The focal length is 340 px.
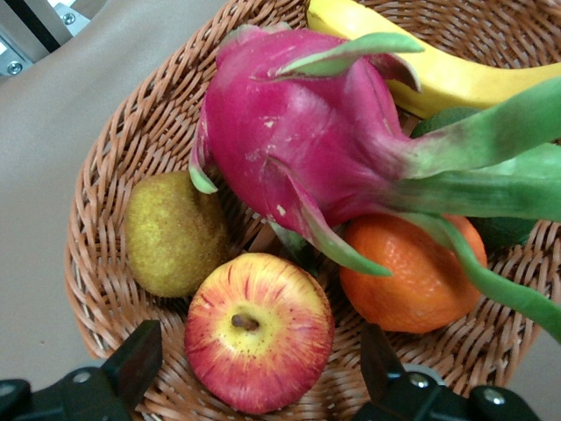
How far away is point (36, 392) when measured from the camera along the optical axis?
0.105m

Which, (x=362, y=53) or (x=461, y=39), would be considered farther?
(x=461, y=39)

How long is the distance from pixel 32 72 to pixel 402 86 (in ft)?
0.907

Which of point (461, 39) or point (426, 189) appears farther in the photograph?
point (461, 39)

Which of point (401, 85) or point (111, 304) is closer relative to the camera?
point (111, 304)

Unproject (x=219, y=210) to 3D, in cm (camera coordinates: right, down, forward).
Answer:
(-3.5, -0.2, 18.9)

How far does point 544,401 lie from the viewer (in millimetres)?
206

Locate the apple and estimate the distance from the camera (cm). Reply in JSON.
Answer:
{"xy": [259, 331], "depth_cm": 15.0}

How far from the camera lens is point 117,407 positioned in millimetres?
85

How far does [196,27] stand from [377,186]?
217mm

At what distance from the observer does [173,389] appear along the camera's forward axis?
0.156m

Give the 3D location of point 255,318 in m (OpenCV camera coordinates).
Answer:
(-0.012, 0.046, 0.151)

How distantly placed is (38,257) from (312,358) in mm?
201

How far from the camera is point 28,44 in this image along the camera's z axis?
25.3cm

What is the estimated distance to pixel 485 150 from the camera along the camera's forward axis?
0.117 m

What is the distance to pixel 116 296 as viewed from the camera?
169 millimetres

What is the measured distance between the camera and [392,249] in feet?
0.513

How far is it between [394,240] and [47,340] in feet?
0.724
